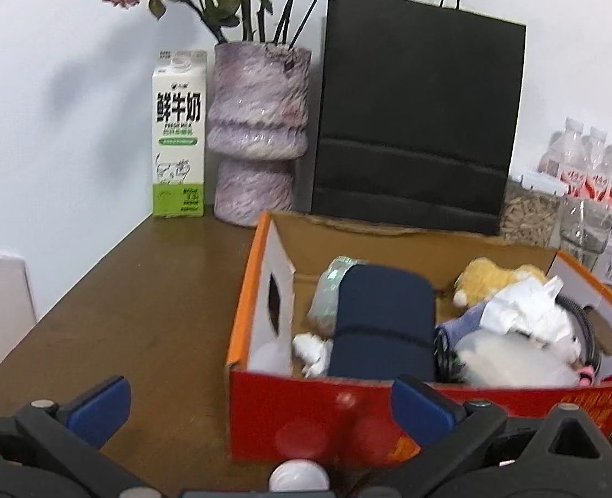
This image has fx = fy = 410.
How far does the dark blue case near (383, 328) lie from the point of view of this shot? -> roughly 10.1 inches
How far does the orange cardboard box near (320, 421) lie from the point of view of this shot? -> roughly 7.3 inches
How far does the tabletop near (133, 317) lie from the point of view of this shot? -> roughly 12.7 inches
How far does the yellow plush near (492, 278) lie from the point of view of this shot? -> roughly 13.8 inches
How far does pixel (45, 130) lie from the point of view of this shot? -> roughly 23.8 inches
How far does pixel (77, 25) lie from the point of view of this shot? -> roughly 21.1 inches
